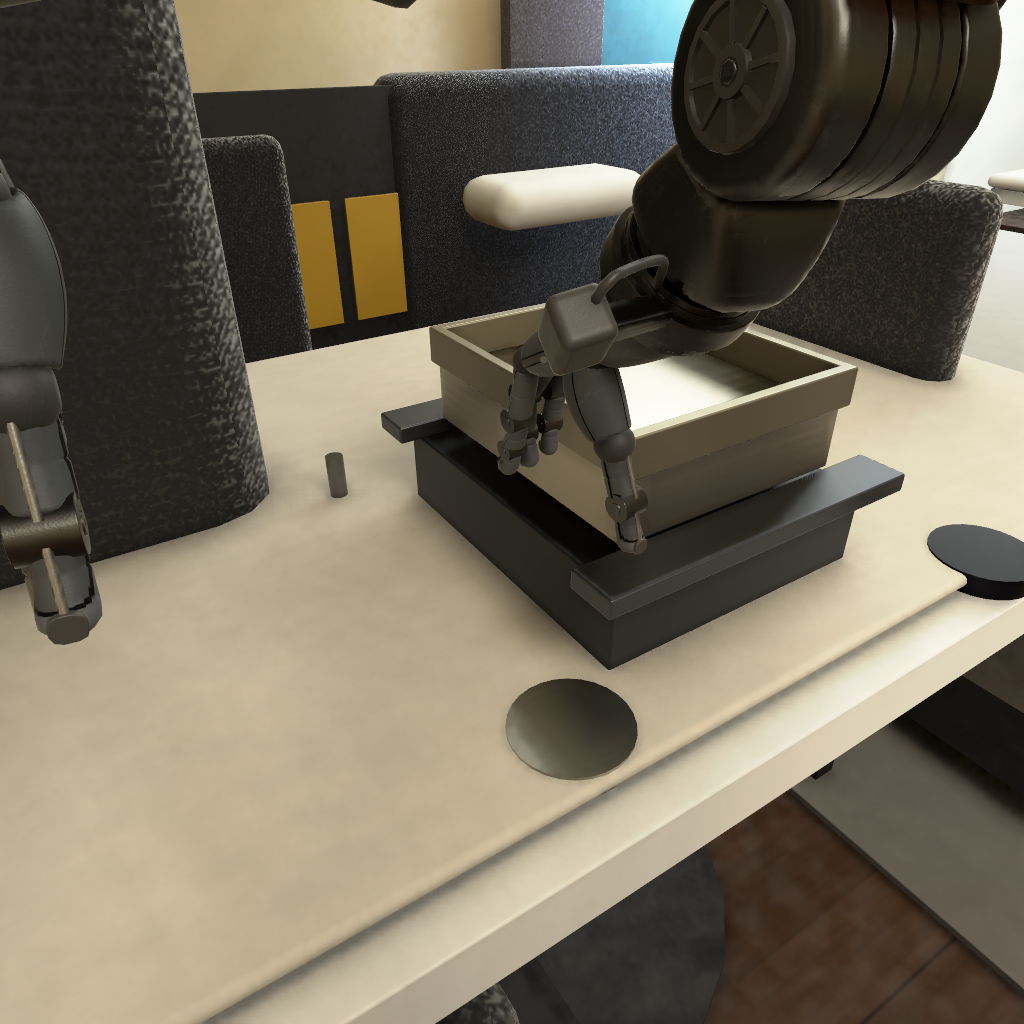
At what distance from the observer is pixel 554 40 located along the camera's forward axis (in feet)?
8.78

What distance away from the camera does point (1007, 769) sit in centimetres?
123.4

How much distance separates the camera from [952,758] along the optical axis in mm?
1392

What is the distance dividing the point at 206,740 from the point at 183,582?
0.17 metres

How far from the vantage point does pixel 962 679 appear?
4.118 feet

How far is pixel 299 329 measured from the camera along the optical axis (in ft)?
5.02

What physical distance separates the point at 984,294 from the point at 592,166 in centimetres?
126.0

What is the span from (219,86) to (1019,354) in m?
2.23

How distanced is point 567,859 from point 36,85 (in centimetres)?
55.4

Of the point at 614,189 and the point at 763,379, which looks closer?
the point at 763,379

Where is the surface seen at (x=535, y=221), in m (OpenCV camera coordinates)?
(0.071, -0.882, 2.373)

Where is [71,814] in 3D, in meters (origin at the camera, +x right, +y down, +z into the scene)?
(-0.240, 0.165, 0.425)

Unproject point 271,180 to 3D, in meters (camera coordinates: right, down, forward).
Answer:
(-0.426, -0.587, 1.384)

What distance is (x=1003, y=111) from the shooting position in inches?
159.04

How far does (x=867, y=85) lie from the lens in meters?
0.20

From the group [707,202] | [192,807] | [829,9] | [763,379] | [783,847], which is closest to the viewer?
[829,9]

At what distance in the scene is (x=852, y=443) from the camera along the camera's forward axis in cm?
79.9

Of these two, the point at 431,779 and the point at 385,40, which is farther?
the point at 385,40

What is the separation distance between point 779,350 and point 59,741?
1.817 feet

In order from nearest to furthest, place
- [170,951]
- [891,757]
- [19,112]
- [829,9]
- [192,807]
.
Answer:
[829,9] → [170,951] → [192,807] → [19,112] → [891,757]

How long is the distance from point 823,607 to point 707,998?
2.470 feet

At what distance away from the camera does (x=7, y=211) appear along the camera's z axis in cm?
15.0

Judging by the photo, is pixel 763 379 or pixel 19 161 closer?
pixel 19 161
